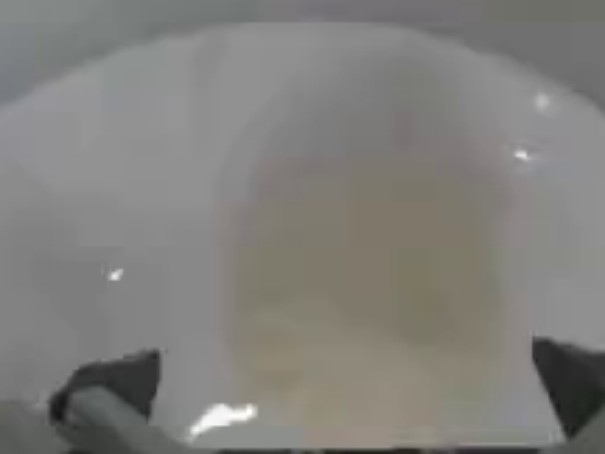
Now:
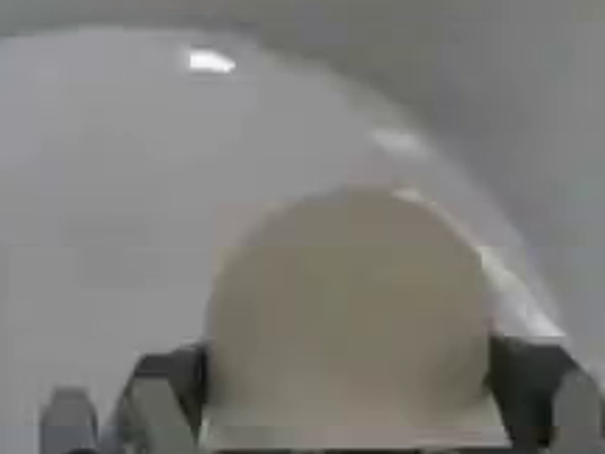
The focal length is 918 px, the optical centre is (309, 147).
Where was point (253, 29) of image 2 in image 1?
[467, 32]
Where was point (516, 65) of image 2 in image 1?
out of view
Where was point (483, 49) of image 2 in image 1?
out of view
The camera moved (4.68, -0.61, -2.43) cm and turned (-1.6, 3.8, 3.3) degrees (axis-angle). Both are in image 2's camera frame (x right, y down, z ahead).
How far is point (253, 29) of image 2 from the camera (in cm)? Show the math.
In image 1: (467, 32)
Lens distortion: small
With the camera's turn undone = (467, 32) rotated by (1.6, -3.8, -3.3) degrees = (398, 0)
Shift in x = 398 - 253 = 145 px
Pixels from centre = 398 - 309 = 89 px
Depth = (focal length * move right - pixels from centre * move ahead) / shift = (918 * 4.68 - 89 * (-2.43)) / 145 = (4296.24 - (-216.27)) / 145 = 4512.51 / 145 = 31.1 cm
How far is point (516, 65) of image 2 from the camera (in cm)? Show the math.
In image 1: out of view, so can't triangulate
Depth ≈ 33.8 cm
